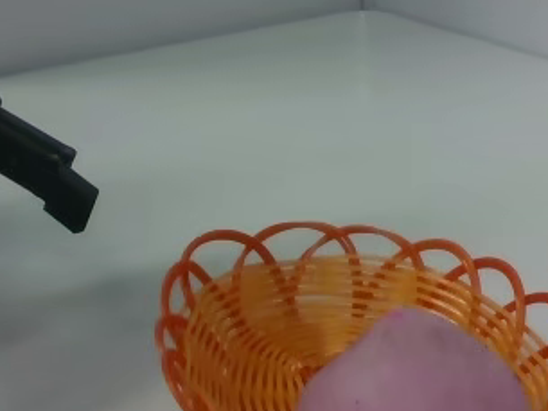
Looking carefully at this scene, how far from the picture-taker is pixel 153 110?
2.399ft

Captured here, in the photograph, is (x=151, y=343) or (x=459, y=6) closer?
(x=151, y=343)

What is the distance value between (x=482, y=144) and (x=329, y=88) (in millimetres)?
157

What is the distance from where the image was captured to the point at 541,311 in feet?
1.422

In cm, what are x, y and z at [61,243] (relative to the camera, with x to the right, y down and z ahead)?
(-10.5, 1.9, 53.3)

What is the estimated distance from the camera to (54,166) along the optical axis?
42.1cm

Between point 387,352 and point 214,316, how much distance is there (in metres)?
0.112

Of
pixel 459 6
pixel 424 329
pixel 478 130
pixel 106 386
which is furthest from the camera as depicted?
pixel 459 6

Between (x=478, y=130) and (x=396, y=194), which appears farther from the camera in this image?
(x=478, y=130)

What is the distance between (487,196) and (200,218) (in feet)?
0.471

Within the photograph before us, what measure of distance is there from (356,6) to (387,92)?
25.4 cm

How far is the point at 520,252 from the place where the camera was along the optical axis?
486mm

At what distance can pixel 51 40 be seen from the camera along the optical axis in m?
0.857

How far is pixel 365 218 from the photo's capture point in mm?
533

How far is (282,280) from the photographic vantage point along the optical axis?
1.353 ft

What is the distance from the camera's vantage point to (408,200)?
551mm

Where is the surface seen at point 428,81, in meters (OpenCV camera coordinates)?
(0.104, -0.084, 0.742)

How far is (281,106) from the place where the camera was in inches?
28.20

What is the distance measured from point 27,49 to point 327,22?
256 mm

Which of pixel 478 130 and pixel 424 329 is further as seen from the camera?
pixel 478 130

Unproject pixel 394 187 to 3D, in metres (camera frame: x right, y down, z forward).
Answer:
(0.062, -0.009, 0.568)

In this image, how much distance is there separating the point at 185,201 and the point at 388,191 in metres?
0.106

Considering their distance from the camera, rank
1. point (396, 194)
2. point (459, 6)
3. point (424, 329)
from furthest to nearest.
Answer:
point (459, 6) → point (396, 194) → point (424, 329)
